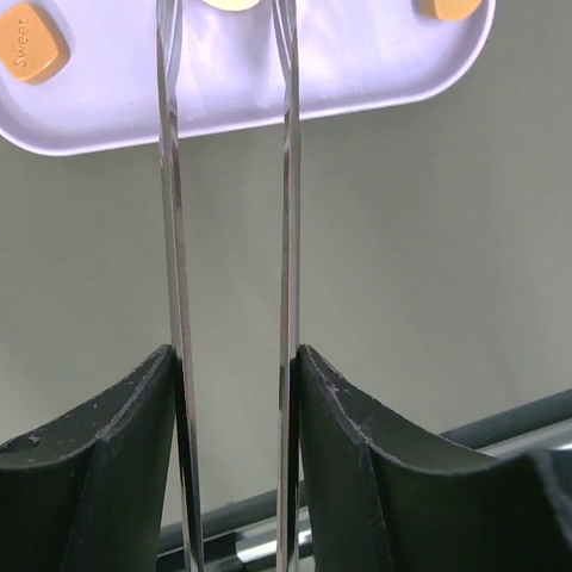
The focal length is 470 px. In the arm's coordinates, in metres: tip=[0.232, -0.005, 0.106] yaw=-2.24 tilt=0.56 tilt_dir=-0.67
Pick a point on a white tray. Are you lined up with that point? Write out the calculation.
White tray: at (373, 54)
Spot straight below the gripper: (238, 271)
Gap right in the picture: about 0.058 m
Gap up in the picture: about 0.102 m
Picture right, in the arm's axes = (cos(yaw), sin(yaw)) = (cos(-2.24), sin(-2.24)) = (-0.620, -0.784)
Picture up, in the arm's axes = (-sin(yaw), cos(yaw)) = (0.784, -0.620)
Move = gap right * picture right + gap up * picture up = 0.058 * (-0.620, -0.784) + 0.102 * (0.784, -0.620) = (0.044, -0.109) m
Target = tip + move = (0.232, -0.005) + (0.044, -0.109) = (0.276, -0.114) m
Distance to move = sqrt(0.044^2 + (-0.109)^2) = 0.118 m
Lined up (within 0.02 m)? 0.118 >= 0.02, so no
